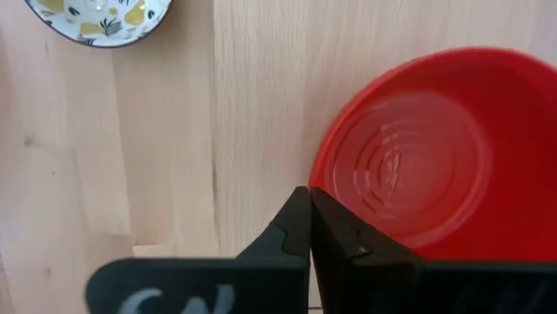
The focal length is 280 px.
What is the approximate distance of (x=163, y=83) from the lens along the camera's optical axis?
294 millimetres

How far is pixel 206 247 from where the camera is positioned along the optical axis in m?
0.341

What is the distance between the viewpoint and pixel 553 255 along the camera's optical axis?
0.140 meters

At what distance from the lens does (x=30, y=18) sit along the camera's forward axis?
0.268 m

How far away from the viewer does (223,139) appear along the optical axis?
16.3 centimetres

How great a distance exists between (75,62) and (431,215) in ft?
1.115

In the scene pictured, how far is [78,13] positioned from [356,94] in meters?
0.252

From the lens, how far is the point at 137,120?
300 millimetres

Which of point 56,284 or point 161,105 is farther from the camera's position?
point 56,284

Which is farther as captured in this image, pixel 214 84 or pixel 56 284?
pixel 56 284

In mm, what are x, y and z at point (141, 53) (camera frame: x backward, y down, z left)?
(-285, -106, 136)

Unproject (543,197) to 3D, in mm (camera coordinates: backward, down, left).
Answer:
(-144, 20, -137)

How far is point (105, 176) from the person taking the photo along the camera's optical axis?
31.0 centimetres

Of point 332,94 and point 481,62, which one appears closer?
point 481,62

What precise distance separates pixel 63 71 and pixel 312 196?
30.9 centimetres

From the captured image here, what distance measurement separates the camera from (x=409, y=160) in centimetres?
16.4

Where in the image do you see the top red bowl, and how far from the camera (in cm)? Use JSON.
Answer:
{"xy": [435, 149], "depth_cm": 16.2}

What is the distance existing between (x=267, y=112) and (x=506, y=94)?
11.8 cm
